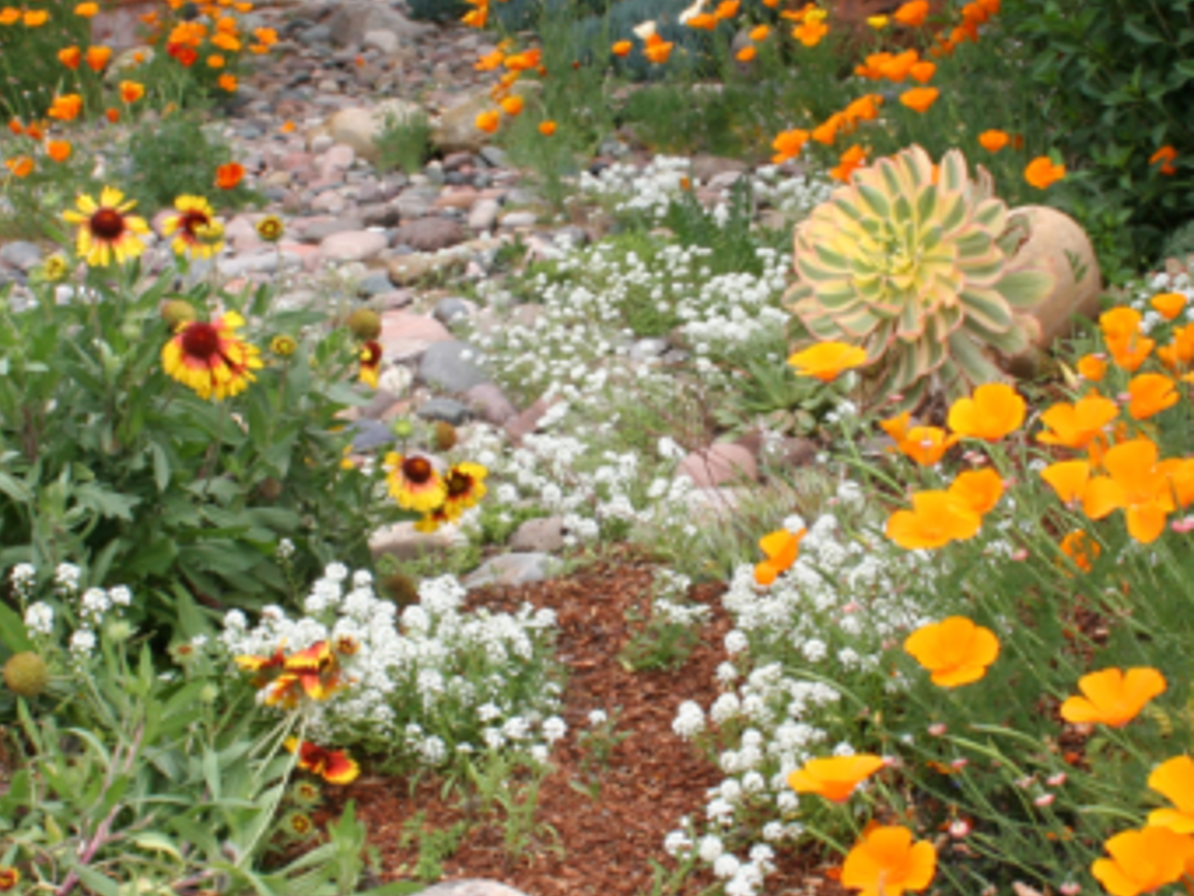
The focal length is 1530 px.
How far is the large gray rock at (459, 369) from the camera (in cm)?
441.2
